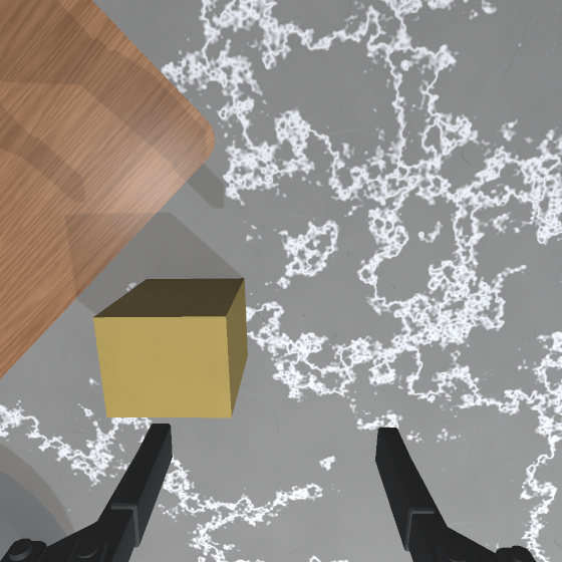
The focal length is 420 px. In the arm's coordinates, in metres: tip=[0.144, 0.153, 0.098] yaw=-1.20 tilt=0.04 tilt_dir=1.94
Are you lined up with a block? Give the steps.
Block: at (174, 348)
Where the gripper would land: (284, 313)
Gap right in the image ≈ -0.053 m
Gap up in the image ≈ 0.005 m, ignoring height (the point only appears below the landing spot because of the viewpoint)
Image right, in the arm's axes = (cos(yaw), sin(yaw)) = (cos(-1.20), sin(-1.20)) = (0.362, -0.932)
Image up, in the arm's axes = (-sin(yaw), cos(yaw)) = (0.932, 0.362)
Move = gap right × image right + gap up × image up = -0.053 × (0.362, -0.932) + 0.005 × (0.932, 0.362) = (-0.015, 0.051) m
Goal = tip + move = (0.144, 0.153) + (-0.015, 0.051) = (0.129, 0.204) m
Length of the move = √((-0.015)² + 0.051²) = 0.053 m
Lined up (within 0.02 m)? 0.053 ≥ 0.02, so no
